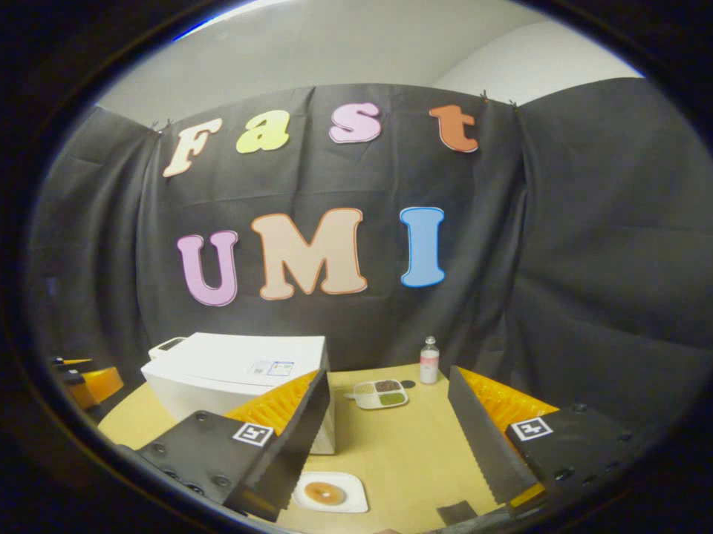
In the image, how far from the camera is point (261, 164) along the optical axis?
2.342 ft

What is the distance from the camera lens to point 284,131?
0.707m

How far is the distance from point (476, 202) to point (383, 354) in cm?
72.0

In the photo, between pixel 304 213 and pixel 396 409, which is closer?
pixel 396 409

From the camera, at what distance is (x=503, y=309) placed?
773 mm

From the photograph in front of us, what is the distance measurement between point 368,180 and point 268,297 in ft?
1.794

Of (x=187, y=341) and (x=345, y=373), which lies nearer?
(x=187, y=341)

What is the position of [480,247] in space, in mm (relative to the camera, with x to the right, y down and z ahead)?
(434, -82, 750)

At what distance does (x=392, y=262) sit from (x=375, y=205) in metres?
0.216

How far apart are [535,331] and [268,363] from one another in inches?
32.12

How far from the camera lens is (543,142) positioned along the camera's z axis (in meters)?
0.590

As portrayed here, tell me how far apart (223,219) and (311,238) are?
0.332 m

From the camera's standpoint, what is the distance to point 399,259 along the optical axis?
2.499 ft

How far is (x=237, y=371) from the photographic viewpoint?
39.3 centimetres

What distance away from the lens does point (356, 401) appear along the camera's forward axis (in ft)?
1.928

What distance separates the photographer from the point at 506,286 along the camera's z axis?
76.2 centimetres

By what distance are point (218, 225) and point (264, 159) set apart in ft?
0.985

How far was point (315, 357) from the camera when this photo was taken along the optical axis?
47.2cm

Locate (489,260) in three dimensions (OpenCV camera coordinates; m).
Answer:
(0.486, -0.029, 0.773)

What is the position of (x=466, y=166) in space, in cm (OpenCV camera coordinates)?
(40.8, -44.3, 75.6)

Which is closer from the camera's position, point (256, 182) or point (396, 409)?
point (396, 409)
